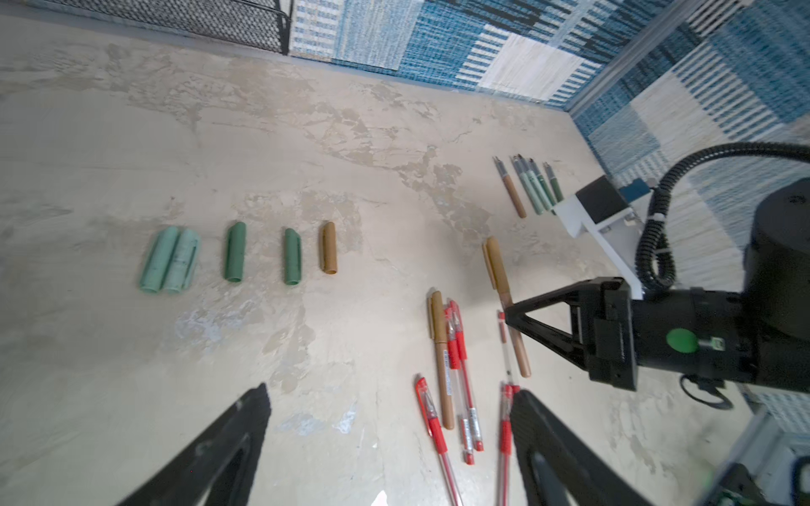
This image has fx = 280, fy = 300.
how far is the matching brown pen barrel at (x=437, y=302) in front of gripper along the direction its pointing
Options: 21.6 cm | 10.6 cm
21.6 cm
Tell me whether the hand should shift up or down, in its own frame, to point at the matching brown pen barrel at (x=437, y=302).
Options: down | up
down
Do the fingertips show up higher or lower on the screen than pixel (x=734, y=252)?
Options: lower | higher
lower
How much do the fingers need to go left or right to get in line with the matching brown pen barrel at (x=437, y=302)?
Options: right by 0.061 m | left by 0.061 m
right by 0.061 m
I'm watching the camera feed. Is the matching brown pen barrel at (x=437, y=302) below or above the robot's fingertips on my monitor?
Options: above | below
above
